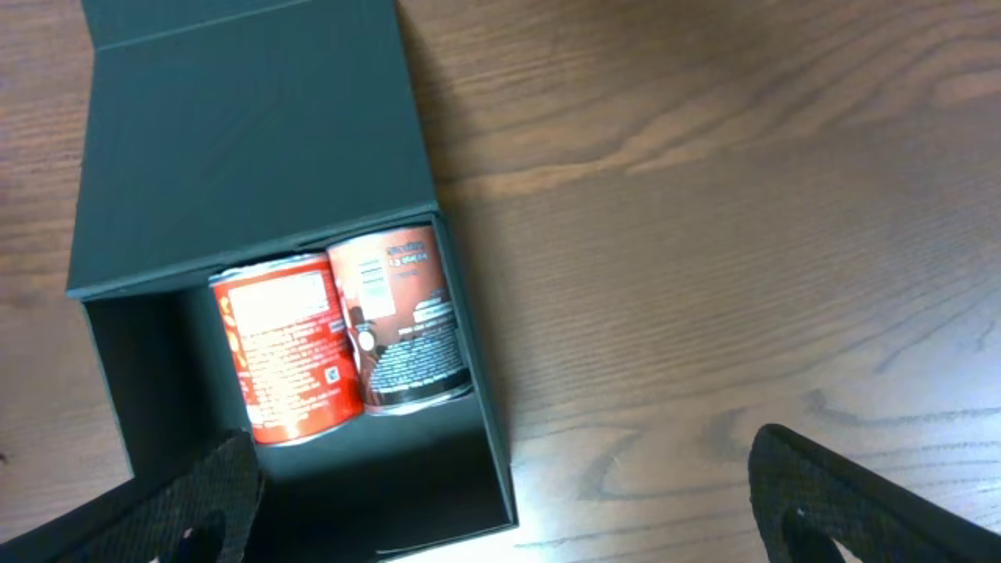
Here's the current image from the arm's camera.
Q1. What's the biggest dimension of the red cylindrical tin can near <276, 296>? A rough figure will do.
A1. 100mm

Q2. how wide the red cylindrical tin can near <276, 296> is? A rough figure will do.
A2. 62mm

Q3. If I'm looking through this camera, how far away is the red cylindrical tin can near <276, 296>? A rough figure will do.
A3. 279mm

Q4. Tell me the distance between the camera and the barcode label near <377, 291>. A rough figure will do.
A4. 279mm

